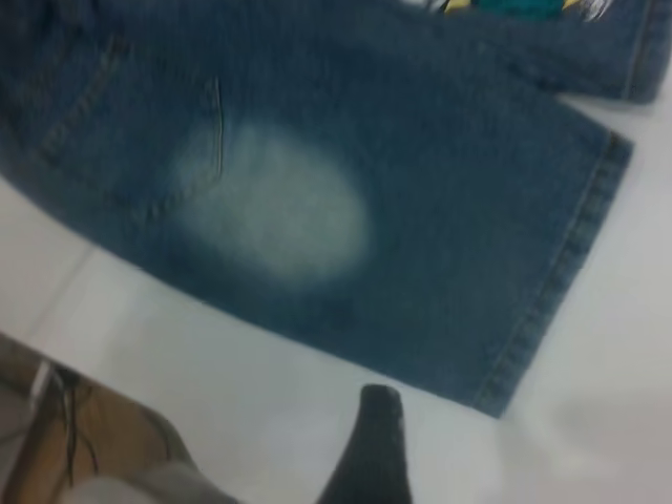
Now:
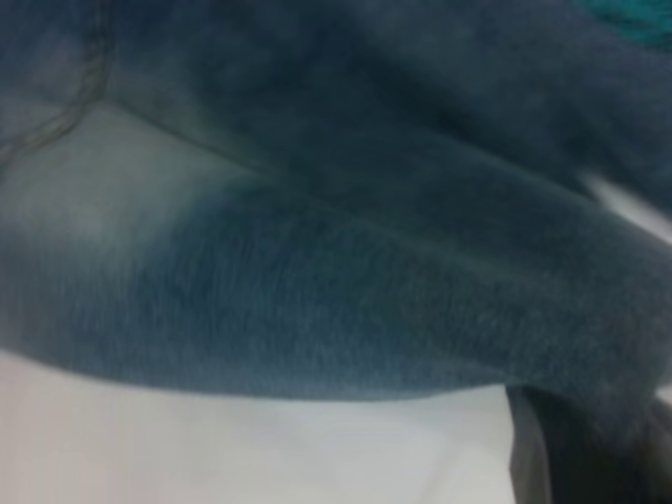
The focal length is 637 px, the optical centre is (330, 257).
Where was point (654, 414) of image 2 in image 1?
on the gripper
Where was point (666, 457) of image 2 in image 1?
on the gripper
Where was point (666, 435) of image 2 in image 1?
on the gripper
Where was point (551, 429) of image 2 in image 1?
on the gripper
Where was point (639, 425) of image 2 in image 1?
on the gripper
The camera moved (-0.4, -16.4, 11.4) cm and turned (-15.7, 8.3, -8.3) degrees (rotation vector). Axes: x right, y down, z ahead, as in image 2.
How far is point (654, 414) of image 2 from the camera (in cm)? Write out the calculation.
In image 1: it moves with the camera, so can't triangulate
Depth by eye ≈ 11.0 cm
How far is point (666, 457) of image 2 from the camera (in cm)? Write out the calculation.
In image 1: it moves with the camera, so can't triangulate
Depth by eye ≈ 10.5 cm
